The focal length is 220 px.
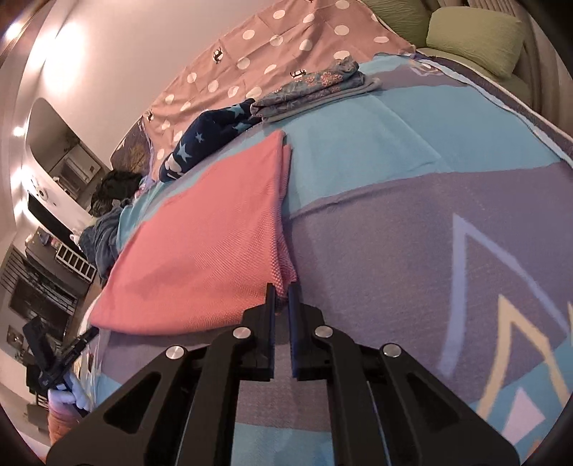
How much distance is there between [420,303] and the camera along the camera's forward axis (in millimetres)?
104

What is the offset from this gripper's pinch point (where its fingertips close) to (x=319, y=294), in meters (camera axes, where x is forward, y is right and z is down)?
(0.010, 0.022, 0.003)

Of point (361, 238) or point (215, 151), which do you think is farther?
point (215, 151)

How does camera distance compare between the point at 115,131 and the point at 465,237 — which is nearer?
the point at 465,237

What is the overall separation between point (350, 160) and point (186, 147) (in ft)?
1.470

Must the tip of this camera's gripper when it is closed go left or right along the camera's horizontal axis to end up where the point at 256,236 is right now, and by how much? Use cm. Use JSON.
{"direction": "left", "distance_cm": 2.3}

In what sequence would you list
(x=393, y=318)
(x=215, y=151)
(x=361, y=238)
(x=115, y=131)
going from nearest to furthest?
(x=393, y=318)
(x=361, y=238)
(x=215, y=151)
(x=115, y=131)

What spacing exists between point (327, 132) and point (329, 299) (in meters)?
0.217

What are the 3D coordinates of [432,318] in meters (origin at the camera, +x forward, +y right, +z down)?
(0.095, 0.081, 0.047)

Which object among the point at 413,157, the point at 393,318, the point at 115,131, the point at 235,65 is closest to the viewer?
the point at 393,318

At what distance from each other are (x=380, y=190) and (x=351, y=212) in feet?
0.108

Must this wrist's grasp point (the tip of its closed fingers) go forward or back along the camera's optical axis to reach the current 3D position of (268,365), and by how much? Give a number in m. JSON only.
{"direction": "back", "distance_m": 0.063}

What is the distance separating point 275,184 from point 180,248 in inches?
5.31

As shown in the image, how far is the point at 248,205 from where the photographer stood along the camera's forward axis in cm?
21.8

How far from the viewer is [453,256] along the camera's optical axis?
10.9cm

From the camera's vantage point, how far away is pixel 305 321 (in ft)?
0.295

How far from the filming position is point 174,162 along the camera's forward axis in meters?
0.554

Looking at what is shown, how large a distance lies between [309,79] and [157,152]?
1174 mm

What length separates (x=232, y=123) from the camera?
1.589ft

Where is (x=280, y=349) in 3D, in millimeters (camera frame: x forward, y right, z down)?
(126, -3, 74)

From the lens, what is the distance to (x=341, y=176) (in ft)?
0.648

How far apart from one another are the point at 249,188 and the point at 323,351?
7.91 inches

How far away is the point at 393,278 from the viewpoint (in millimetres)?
121

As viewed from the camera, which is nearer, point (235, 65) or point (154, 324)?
point (154, 324)

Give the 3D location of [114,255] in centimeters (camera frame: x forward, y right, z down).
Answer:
(86.9, -85.8, 11.2)

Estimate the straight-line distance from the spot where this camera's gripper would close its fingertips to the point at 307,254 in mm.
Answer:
43

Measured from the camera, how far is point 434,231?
0.126 meters
